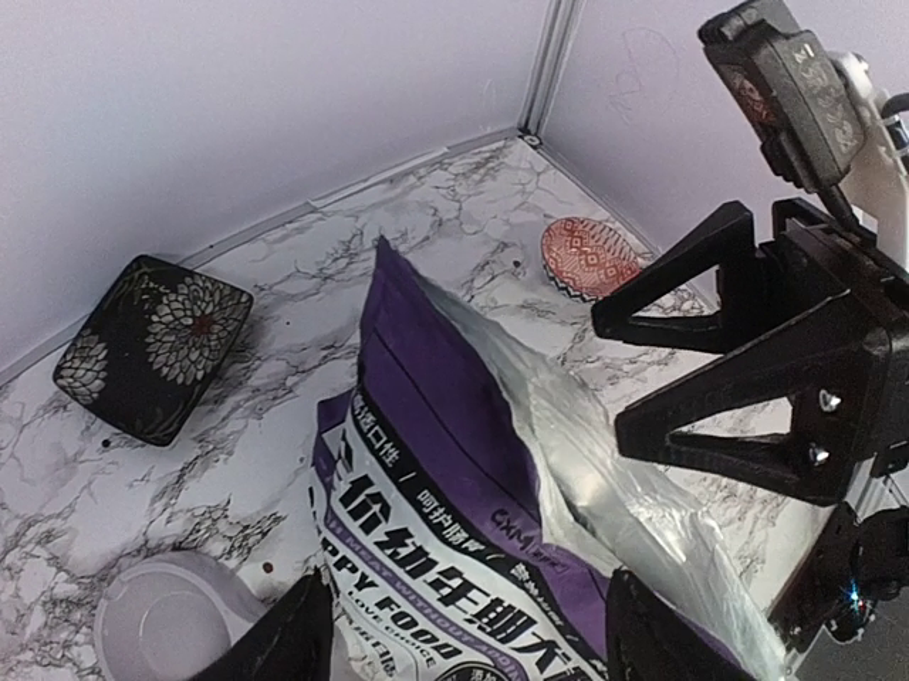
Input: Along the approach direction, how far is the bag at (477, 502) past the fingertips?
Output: 7.6 centimetres or so.
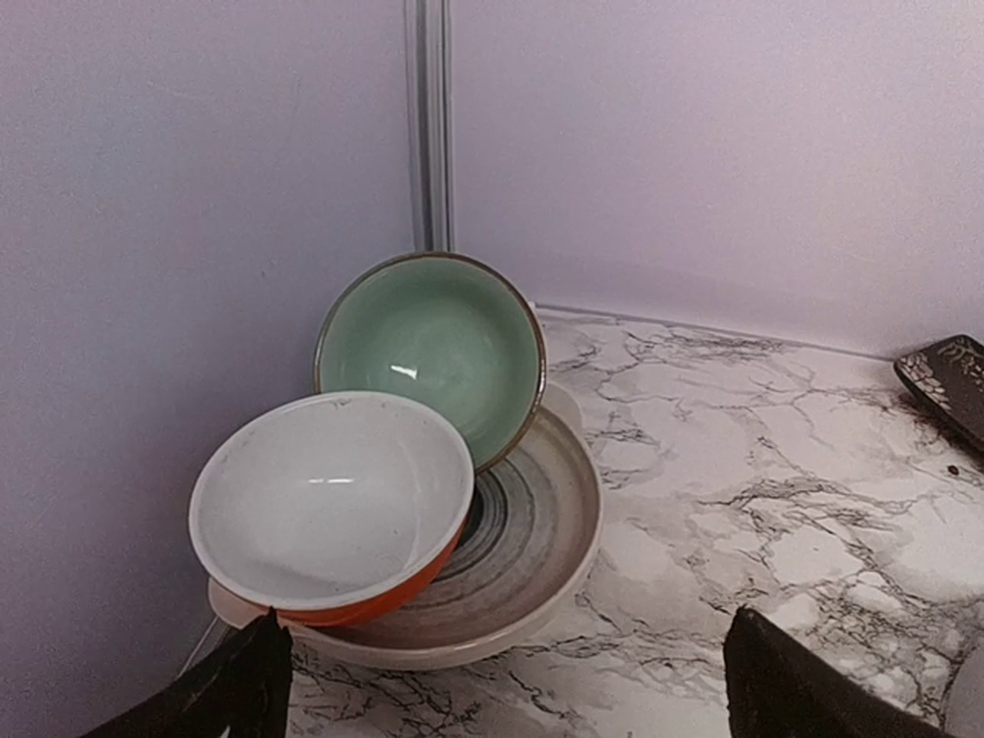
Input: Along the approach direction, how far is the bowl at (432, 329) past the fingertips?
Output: 20.0 centimetres or so.
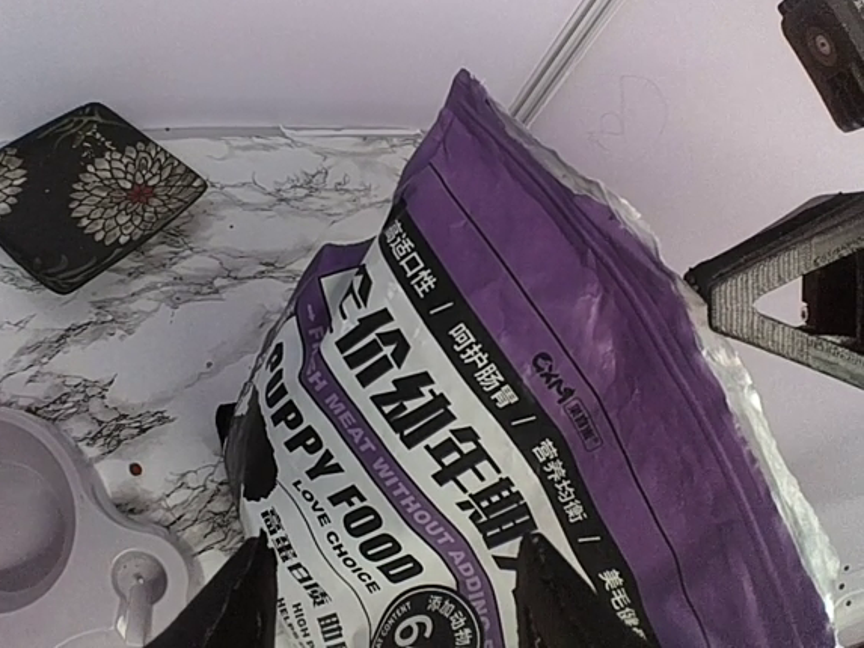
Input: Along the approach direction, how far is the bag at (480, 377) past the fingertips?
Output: 9.2 centimetres or so.
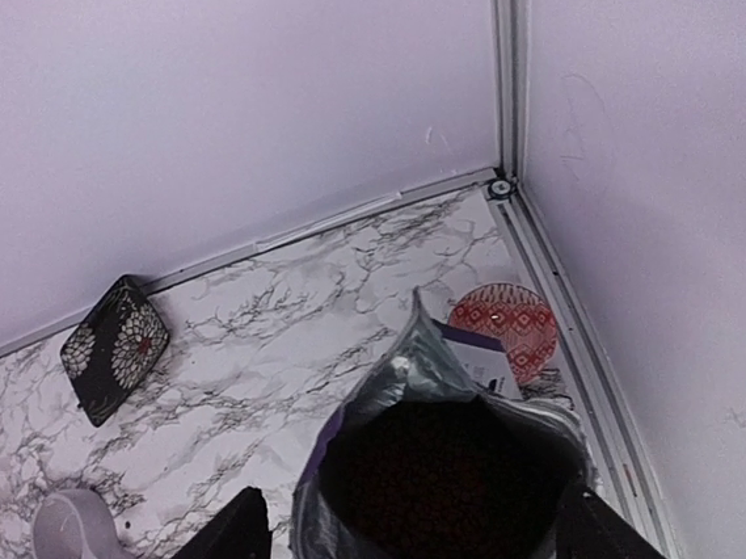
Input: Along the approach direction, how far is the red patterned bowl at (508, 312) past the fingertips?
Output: 37.8 centimetres or so.
